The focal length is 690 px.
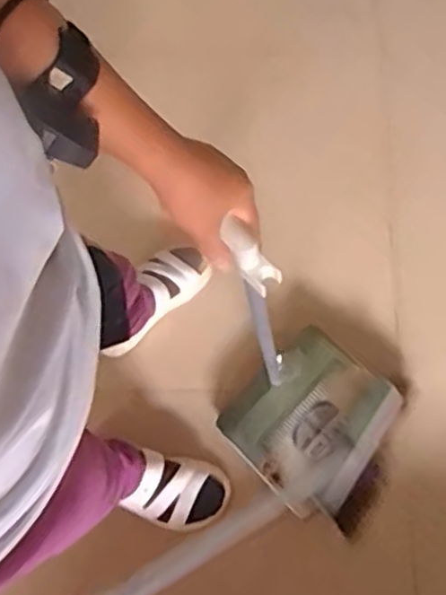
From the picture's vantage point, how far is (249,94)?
5.649ft

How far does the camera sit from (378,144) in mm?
1601

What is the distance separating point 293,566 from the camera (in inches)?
61.04

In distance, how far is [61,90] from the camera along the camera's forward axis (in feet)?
1.519

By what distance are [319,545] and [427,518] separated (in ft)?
0.797

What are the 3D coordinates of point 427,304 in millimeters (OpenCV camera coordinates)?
(517, 14, 1724)

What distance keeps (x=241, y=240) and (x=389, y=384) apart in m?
0.741

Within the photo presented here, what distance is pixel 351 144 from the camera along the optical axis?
5.322 ft

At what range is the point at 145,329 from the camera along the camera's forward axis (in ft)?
4.505

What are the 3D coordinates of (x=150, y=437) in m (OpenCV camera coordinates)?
(-0.132, 0.251, 1.335)

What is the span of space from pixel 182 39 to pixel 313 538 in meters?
1.260

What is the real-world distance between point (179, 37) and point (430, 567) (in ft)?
4.588

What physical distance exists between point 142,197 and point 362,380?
565mm

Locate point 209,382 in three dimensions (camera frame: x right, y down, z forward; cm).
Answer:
(-2.4, 16.1, 139.8)

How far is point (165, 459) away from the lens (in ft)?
4.266

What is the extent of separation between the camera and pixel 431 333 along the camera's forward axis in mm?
1699

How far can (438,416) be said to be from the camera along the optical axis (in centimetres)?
164.3
